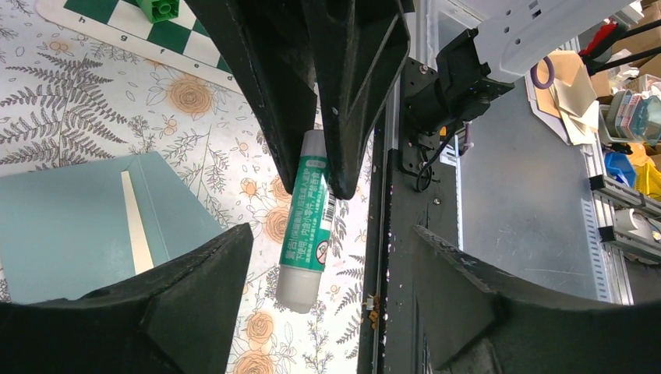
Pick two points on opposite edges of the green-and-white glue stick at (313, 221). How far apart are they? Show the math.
True span ≈ 1.9 cm
Edge pixels: (288, 217), (331, 225)
Span in the image = √((331 − 288)² + (225 − 217)²) = 44 px
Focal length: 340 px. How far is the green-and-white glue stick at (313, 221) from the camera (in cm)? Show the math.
Distance = focal length × true span / span in the image = 340 × 1.9 / 44 = 14.7 cm
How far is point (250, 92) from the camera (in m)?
0.131
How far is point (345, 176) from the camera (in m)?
0.140
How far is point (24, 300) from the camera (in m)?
0.257
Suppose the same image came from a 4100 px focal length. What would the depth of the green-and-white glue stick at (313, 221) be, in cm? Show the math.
Distance = focal length × true span / span in the image = 4100 × 1.9 / 44 = 177.0 cm
